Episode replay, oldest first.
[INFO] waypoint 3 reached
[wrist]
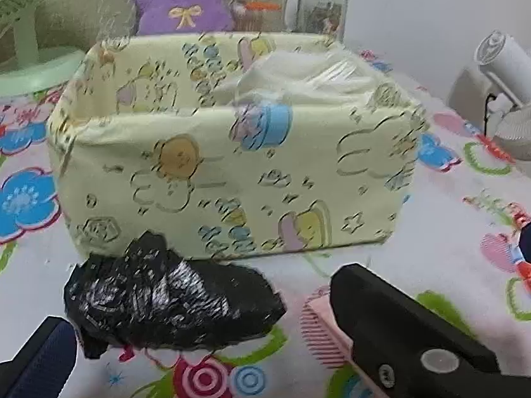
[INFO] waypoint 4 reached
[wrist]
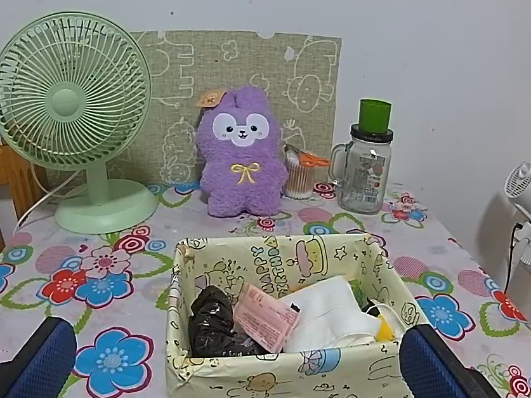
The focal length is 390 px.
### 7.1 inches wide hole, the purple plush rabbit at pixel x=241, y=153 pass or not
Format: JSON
{"estimate": true}

